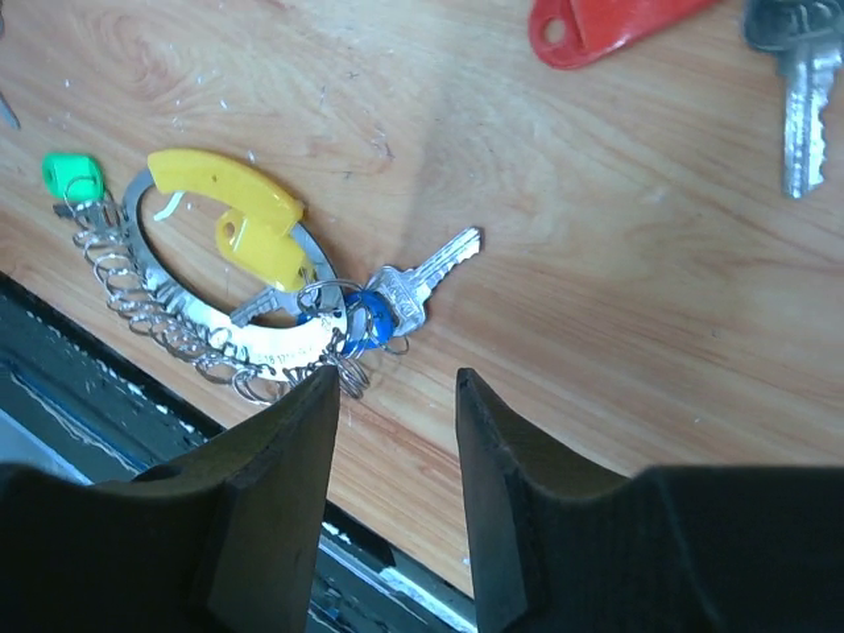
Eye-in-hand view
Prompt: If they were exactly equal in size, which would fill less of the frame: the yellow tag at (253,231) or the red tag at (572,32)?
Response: the yellow tag

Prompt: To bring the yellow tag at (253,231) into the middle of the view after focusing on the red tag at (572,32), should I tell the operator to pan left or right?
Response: left

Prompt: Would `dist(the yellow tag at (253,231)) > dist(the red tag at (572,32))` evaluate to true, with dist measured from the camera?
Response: yes

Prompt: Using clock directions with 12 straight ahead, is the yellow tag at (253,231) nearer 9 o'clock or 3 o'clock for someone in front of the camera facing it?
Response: 3 o'clock

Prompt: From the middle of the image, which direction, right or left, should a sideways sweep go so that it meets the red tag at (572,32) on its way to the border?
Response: right

